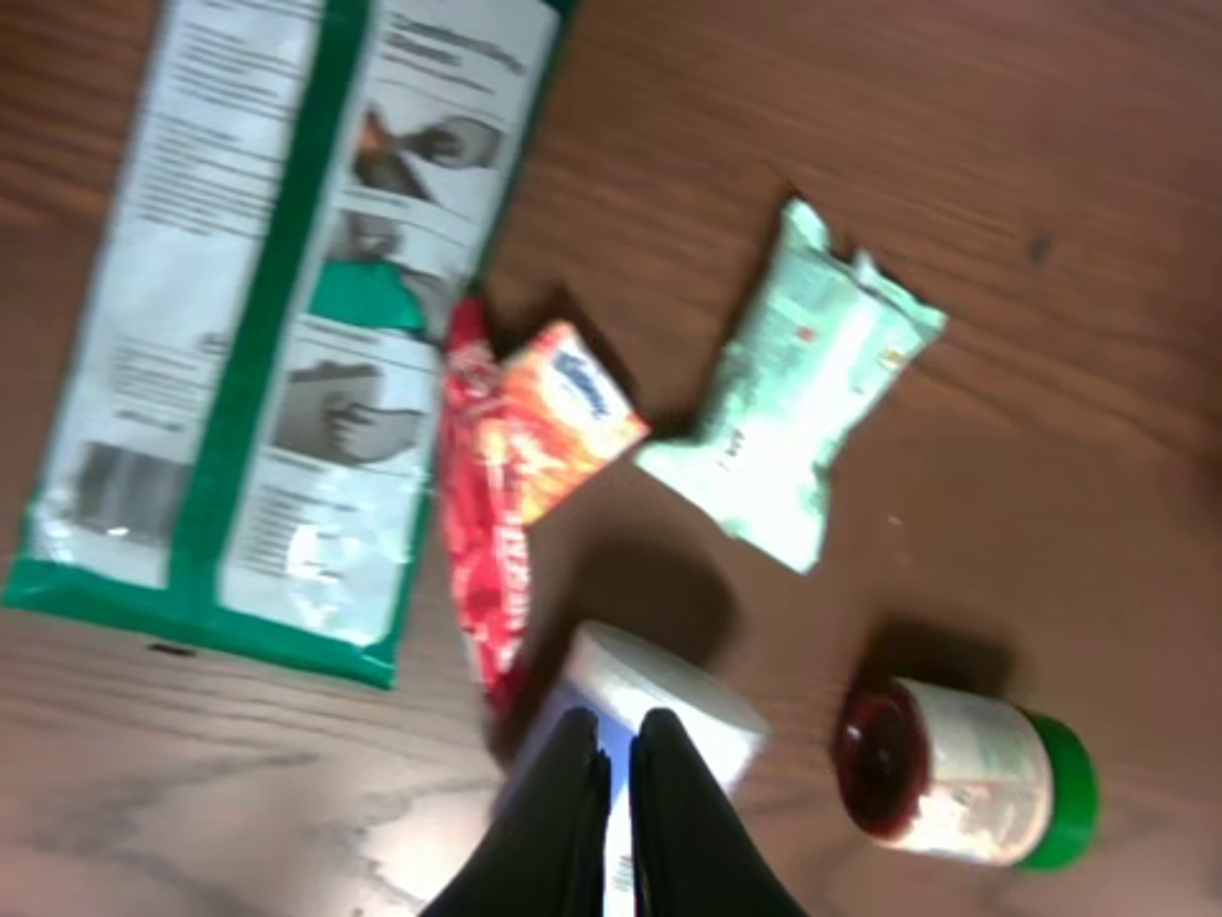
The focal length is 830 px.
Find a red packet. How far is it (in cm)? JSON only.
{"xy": [487, 546], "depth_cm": 30.1}
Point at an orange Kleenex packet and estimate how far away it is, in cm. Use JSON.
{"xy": [579, 424], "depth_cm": 30.7}
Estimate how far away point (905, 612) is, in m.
0.38
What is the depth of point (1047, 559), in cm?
39.5
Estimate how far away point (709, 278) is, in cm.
34.7
